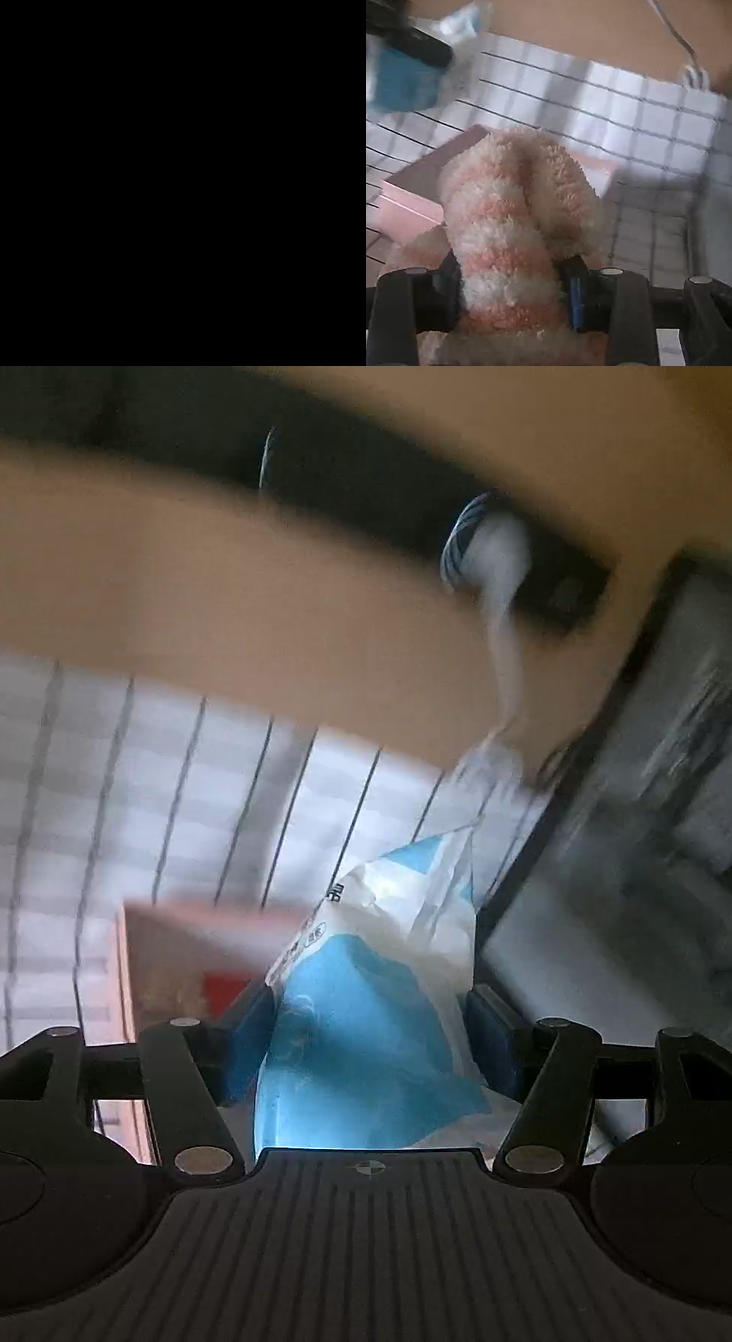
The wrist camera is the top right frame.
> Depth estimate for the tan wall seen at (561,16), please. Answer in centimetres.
Somewhere near 52.6cm.
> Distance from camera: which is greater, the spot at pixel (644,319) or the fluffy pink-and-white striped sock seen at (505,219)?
That would be the fluffy pink-and-white striped sock seen at (505,219).
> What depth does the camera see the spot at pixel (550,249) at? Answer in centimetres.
Depth: 11.3cm.
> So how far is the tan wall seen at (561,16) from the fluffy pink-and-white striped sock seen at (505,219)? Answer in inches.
I get 18.8in.
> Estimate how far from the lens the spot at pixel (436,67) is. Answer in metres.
Around 0.276m.
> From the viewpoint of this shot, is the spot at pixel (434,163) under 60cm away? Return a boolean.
true
